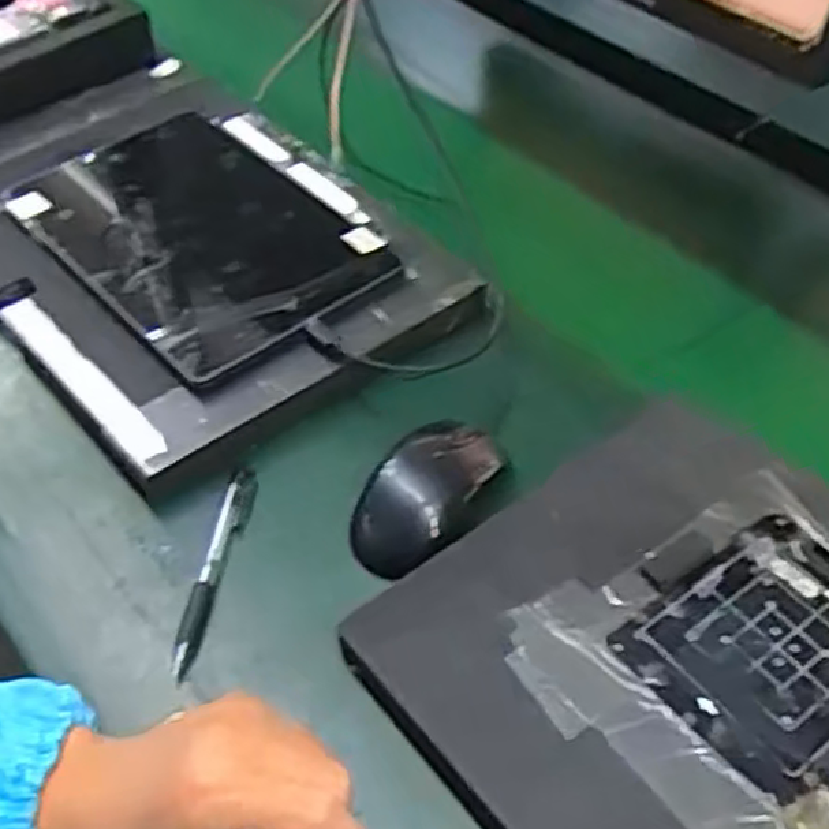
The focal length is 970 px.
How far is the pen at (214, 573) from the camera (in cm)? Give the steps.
Opposite edges: (251, 469), (176, 683)
Physical span across the view ≈ 12.2 cm
Span in pixels = √((251 - 176)² + (683 - 469)²) = 227 px
Distance from the camera = focal length · physical span / span in pixels = 970 · 12.2 / 227 = 52.1 cm
